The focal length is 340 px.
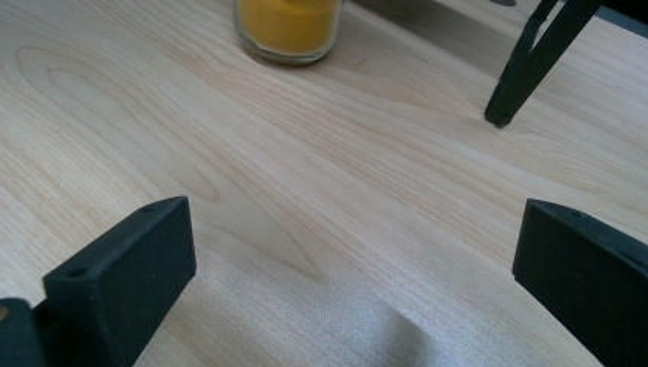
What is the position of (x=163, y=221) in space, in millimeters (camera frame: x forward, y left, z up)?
(46, 22, -5)

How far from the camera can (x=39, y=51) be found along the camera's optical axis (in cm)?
9.7

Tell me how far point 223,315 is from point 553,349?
72 millimetres

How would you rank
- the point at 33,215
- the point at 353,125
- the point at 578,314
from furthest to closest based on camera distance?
the point at 353,125, the point at 33,215, the point at 578,314

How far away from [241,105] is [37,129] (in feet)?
0.165

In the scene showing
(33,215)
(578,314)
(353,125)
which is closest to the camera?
(578,314)

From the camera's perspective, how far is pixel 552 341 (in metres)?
0.075

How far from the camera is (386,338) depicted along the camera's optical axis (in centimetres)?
6.8

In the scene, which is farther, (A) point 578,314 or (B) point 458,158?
(B) point 458,158

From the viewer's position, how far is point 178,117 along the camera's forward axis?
0.093m

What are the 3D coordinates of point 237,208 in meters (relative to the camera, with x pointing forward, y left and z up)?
(0.079, 0.020, -0.006)

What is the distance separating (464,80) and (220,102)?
0.099m

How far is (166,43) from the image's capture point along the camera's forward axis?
0.112 m

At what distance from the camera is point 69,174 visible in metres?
0.075

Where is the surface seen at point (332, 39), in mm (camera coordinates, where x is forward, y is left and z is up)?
(118, -3, 51)

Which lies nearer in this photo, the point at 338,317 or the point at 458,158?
the point at 338,317

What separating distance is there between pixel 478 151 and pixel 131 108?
0.107 meters

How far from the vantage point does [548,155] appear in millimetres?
119

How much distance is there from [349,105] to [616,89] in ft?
0.488

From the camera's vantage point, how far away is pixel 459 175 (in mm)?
102

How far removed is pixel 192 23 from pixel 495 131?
11.7 cm

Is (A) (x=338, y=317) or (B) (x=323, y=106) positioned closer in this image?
(A) (x=338, y=317)

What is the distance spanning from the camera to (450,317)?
7.3 centimetres
